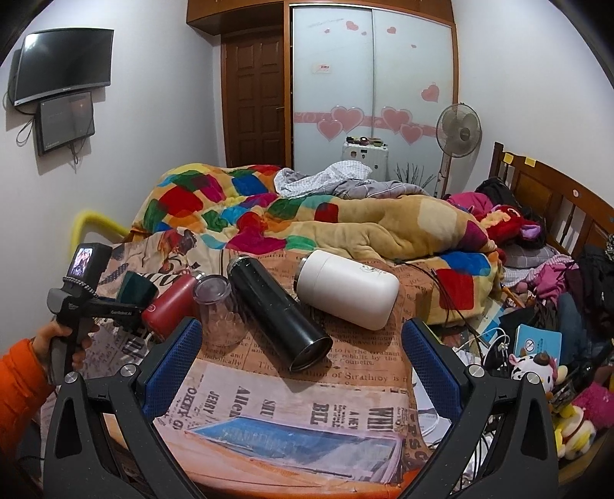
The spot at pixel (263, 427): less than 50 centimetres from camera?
Yes
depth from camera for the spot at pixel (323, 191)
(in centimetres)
Maybe 86.5 centimetres.
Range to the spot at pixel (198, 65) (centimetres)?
179.8 centimetres or so.
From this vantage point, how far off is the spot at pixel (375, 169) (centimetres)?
Roughly 169.6 centimetres from the viewpoint.
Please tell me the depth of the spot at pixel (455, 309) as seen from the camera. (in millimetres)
The depth is 477 millimetres.
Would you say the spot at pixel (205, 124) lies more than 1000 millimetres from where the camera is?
Yes
